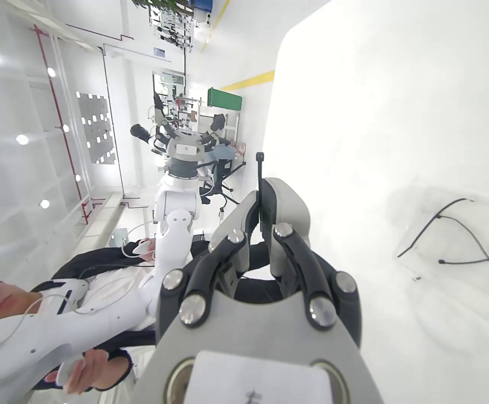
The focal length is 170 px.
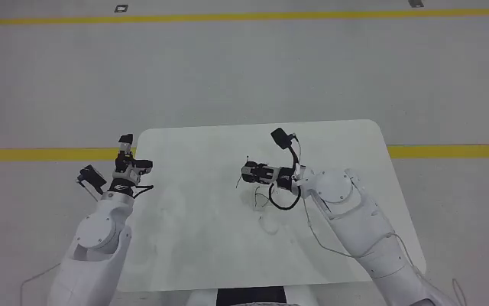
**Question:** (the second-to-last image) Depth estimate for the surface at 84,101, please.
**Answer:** Approximately 4955 millimeters.

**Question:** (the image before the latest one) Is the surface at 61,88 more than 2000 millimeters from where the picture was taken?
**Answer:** yes

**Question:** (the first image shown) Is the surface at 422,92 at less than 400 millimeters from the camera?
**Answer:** yes

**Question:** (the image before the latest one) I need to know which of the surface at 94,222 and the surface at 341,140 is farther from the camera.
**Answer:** The surface at 94,222, it's more distant.

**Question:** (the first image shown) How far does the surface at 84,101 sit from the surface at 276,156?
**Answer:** They're about 7224 millimeters apart.

